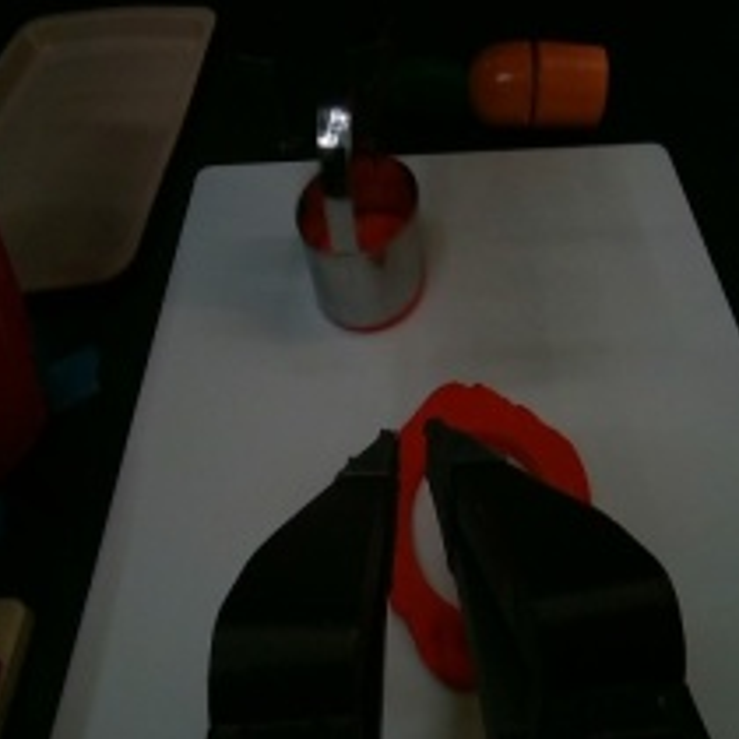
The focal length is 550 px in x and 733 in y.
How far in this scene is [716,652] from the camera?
0.590 ft

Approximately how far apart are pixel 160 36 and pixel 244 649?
43.7 centimetres

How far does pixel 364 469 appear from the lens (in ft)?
0.383

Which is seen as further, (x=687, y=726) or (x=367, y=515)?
(x=367, y=515)

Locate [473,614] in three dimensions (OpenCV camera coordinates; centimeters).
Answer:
(2.2, 3.8, 11.4)

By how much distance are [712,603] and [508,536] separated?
14.9cm

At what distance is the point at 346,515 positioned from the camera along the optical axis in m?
0.098

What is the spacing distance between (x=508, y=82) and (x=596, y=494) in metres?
0.188

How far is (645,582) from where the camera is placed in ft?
0.235

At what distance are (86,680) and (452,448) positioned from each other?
15.8cm

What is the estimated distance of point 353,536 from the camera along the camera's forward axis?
0.298 ft

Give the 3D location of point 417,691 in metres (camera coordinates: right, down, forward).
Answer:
(0.016, 0.082, 0.186)

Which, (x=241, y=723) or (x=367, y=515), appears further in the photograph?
(x=367, y=515)

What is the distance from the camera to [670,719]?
0.218 ft

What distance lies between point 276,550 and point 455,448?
49mm

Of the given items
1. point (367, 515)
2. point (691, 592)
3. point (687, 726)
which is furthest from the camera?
point (691, 592)

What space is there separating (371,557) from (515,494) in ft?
0.097

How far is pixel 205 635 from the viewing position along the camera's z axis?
20.2 cm

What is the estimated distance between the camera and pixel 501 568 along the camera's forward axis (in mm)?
84

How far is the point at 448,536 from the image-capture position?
128mm

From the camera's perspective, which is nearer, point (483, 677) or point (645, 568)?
point (645, 568)

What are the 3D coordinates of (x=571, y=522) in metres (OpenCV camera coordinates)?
(0.032, 0.018, 0.086)

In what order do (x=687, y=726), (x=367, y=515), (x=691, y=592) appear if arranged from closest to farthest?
(x=687, y=726), (x=367, y=515), (x=691, y=592)
